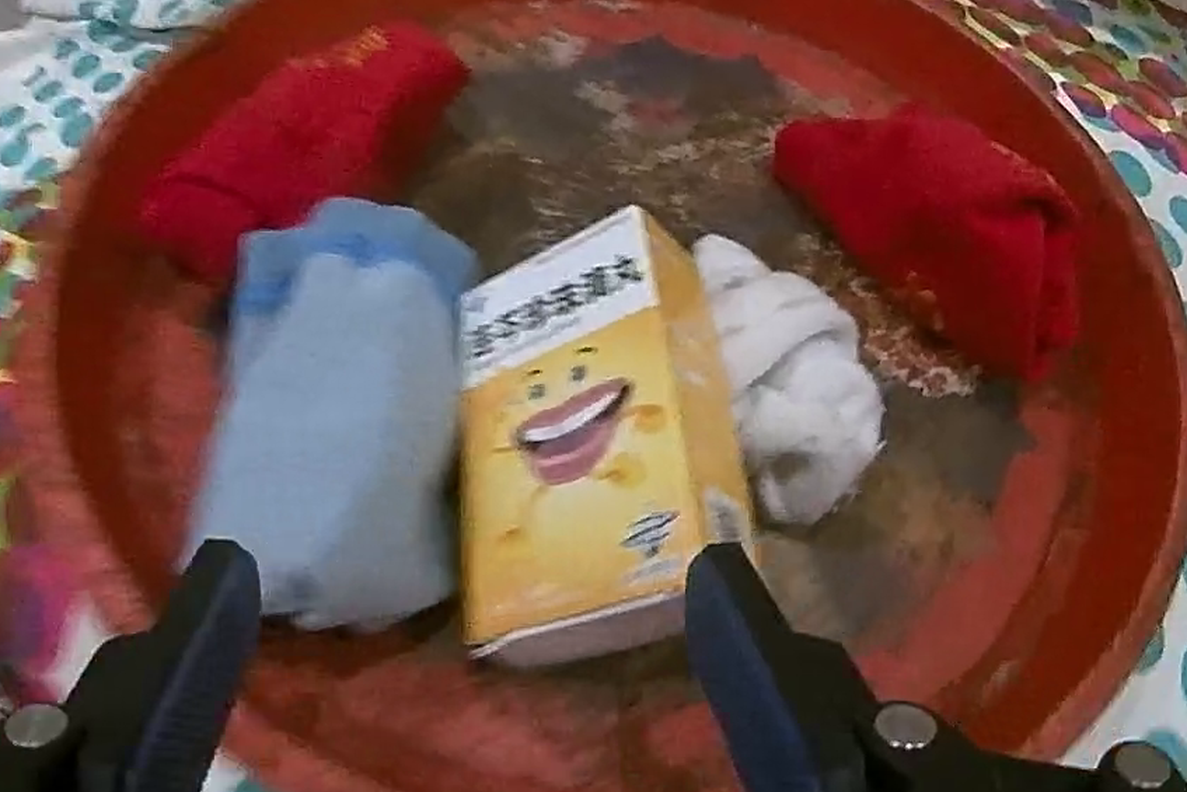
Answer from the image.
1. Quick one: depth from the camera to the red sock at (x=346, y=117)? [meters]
Estimated at 0.225 meters.
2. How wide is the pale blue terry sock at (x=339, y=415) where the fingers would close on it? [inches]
Close to 2.0 inches.
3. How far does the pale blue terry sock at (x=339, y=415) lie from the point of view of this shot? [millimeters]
It's about 169 millimeters away.
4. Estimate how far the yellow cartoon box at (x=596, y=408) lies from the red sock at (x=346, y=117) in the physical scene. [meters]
I'd say 0.109 meters.
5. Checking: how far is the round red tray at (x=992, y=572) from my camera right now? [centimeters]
It's about 18.4 centimeters away.
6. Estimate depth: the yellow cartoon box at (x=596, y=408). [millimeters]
It's about 167 millimeters away.
